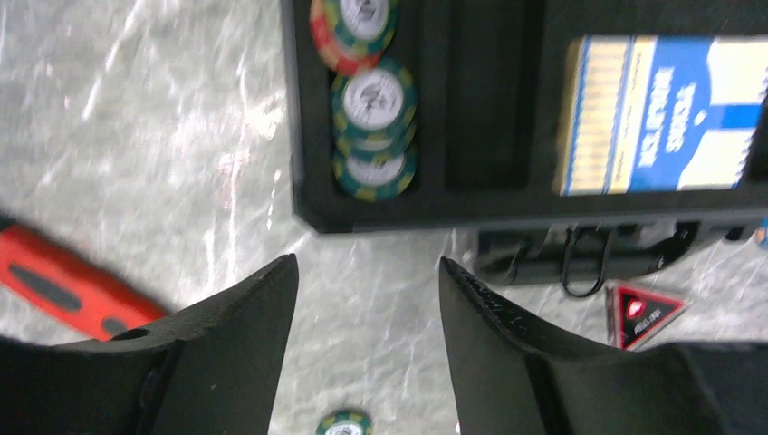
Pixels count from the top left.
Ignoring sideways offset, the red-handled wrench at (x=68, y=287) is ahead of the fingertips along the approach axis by 23 mm.
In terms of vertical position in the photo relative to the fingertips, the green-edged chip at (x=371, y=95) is further up.
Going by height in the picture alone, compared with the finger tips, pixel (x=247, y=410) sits lower.
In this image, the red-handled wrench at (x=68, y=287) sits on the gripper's left.
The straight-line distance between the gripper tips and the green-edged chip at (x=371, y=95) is 78 mm.
